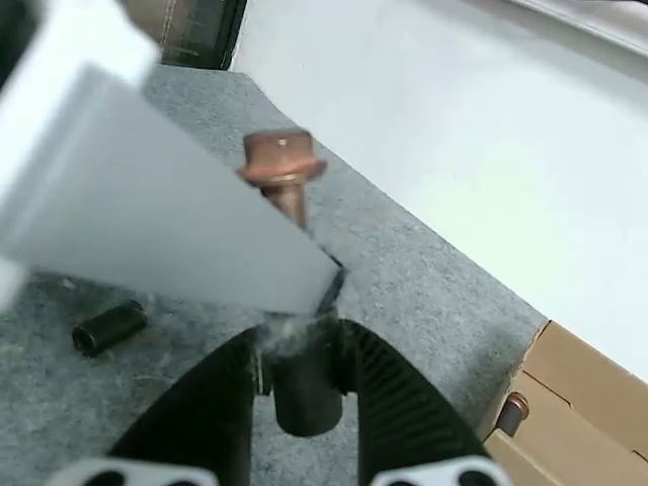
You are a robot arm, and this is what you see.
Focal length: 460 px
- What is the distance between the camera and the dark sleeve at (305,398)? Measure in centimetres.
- around 11.2 cm
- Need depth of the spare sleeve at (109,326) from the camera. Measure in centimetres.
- around 24.6 cm
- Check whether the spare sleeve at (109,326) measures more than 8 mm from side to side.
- yes
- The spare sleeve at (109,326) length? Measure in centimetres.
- around 4.0 cm
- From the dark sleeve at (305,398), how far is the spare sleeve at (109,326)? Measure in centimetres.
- around 17.6 cm
